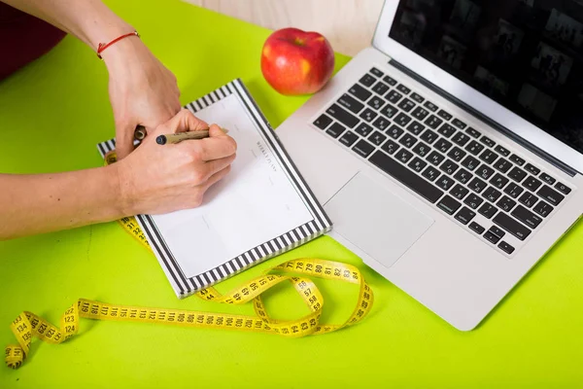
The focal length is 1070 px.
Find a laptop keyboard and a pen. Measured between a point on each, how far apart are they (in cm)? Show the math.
Laptop keyboard: pixel (443, 159), depth ~ 112.3 cm
Pen: pixel (184, 136), depth ~ 108.8 cm
Gap in the image plane ~ 26.9 cm
Depth gap = 112.3 - 108.8 = 3.5 cm
Straight-line distance = sqrt(gap in the image plane**2 + depth gap**2) = sqrt(26.9**2 + 3.5**2) = 27.1 cm
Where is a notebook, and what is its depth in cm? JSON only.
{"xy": [235, 203], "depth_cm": 111.5}
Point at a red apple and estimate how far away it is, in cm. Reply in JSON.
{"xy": [296, 61], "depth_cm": 116.1}
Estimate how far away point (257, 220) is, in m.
1.10
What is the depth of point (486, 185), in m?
1.10
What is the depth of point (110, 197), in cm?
108.7
